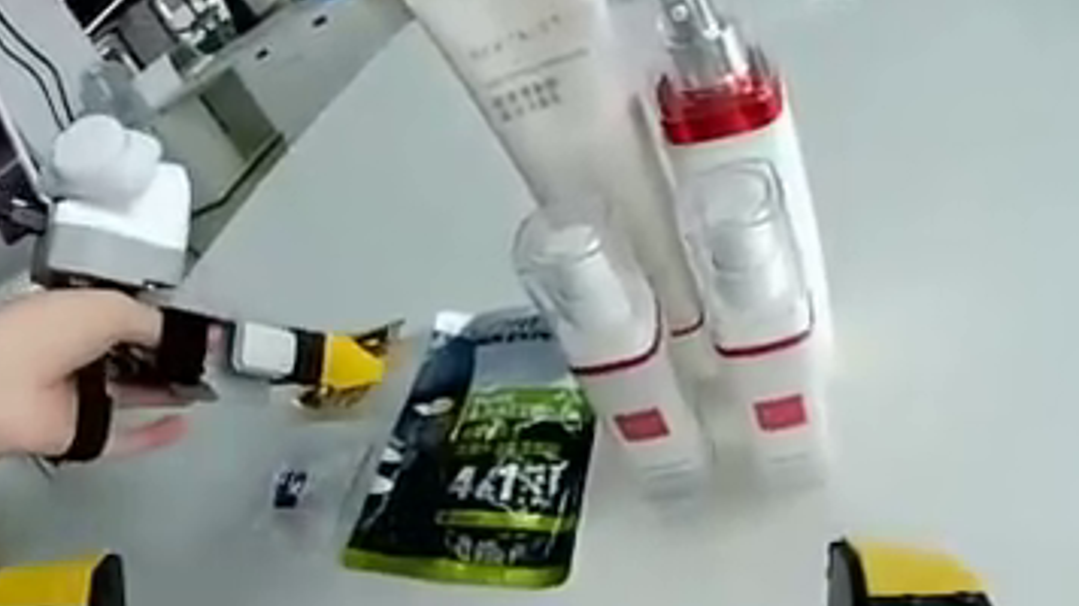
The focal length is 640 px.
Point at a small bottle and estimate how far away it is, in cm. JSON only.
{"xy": [583, 277], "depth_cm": 16.3}
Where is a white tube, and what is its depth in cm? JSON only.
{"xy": [522, 25], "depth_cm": 18.1}
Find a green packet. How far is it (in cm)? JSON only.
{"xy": [474, 495], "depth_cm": 26.5}
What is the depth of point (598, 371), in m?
0.178
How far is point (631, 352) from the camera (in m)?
0.173
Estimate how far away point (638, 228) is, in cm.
21.2
